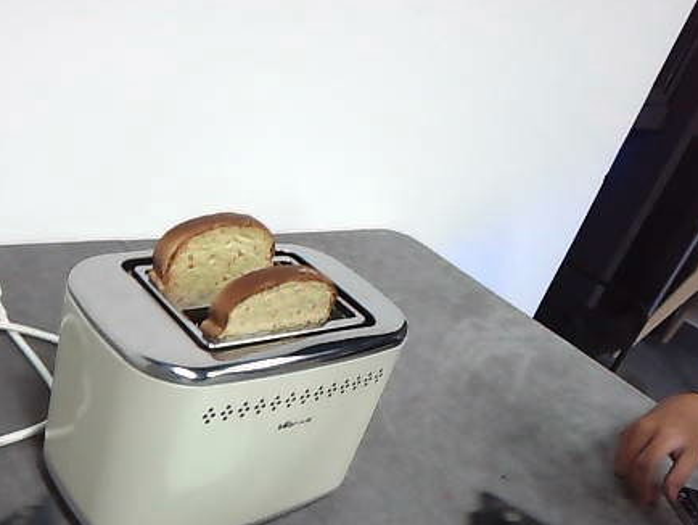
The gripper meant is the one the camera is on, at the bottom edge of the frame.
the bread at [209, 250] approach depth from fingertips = 40.4 centimeters
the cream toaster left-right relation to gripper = left
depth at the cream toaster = 46.4 centimeters
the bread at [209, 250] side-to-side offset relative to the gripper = 4.0 centimeters left
